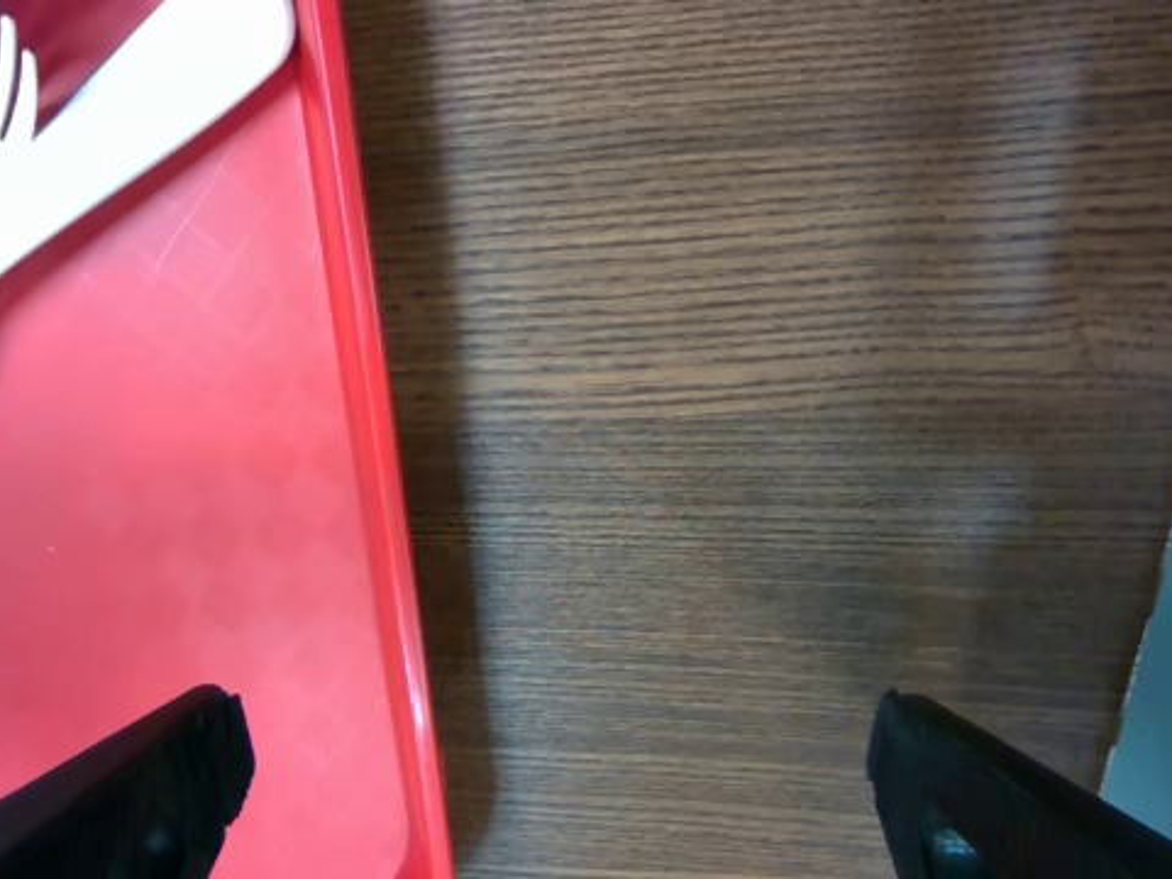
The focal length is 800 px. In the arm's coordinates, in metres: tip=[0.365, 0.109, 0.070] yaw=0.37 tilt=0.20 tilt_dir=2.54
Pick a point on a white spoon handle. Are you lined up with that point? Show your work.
White spoon handle: at (206, 47)
Where the gripper would land: (603, 503)
Gap right in the image ≈ -0.074 m
Gap up in the image ≈ 0.090 m
Image right, in the arm's axes = (cos(yaw), sin(yaw)) = (cos(0.37), sin(0.37)) = (0.932, 0.362)
Image up, in the arm's axes = (-sin(yaw), cos(yaw)) = (-0.362, 0.932)
Move = gap right × image right + gap up × image up = -0.074 × (0.932, 0.362) + 0.090 × (-0.362, 0.932) = (-0.102, 0.057) m
New position = tip + move = (0.365, 0.109) + (-0.102, 0.057) = (0.263, 0.166) m
Length of the move = √((-0.102)² + 0.057²) = 0.117 m
Lined up (within 0.02 m)? 0.117 ≥ 0.02, so no
